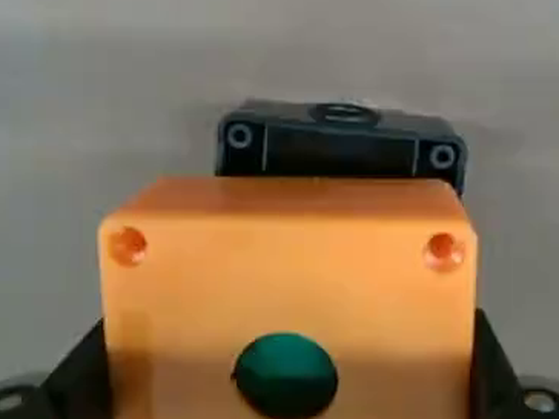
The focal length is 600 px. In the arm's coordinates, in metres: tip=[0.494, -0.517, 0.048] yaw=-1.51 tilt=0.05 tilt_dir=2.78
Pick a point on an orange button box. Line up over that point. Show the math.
Orange button box: at (289, 344)
Spot straight below the gripper: (299, 322)
Error right in the picture: about 0.001 m
Error up in the picture: about 0.013 m (measured in the arm's xy plane; from this camera angle, the point appears below the landing spot)
Picture right, in the arm's axes = (cos(yaw), sin(yaw)) = (cos(-1.51), sin(-1.51)) = (0.061, -0.998)
Picture up, in the arm's axes = (-sin(yaw), cos(yaw)) = (0.998, 0.061)
Move = error right * picture right + error up * picture up = 0.001 * (0.061, -0.998) + 0.013 * (0.998, 0.061) = (0.013, 0.000) m
New position = tip + move = (0.494, -0.517) + (0.013, 0.000) = (0.507, -0.517) m
Distance to move = sqrt(0.013^2 + 0.000^2) = 0.013 m
Lined up to begin with (within 0.02 m)? 0.013 < 0.02, so yes
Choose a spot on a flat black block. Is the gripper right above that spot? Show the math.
Flat black block: at (338, 143)
Spot straight below the gripper: (299, 322)
Error right in the picture: about 0.010 m
Error up in the picture: about 0.044 m
Picture right, in the arm's axes = (cos(yaw), sin(yaw)) = (cos(-1.51), sin(-1.51)) = (0.061, -0.998)
Picture up, in the arm's axes = (-sin(yaw), cos(yaw)) = (0.998, 0.061)
Move = error right * picture right + error up * picture up = 0.010 * (0.061, -0.998) + 0.044 * (0.998, 0.061) = (0.045, -0.007) m
New position = tip + move = (0.494, -0.517) + (0.045, -0.007) = (0.539, -0.524) m
Distance to move = sqrt(0.045^2 + (-0.007)^2) = 0.046 m
Lined up (within 0.02 m)? 0.046 >= 0.02, so no
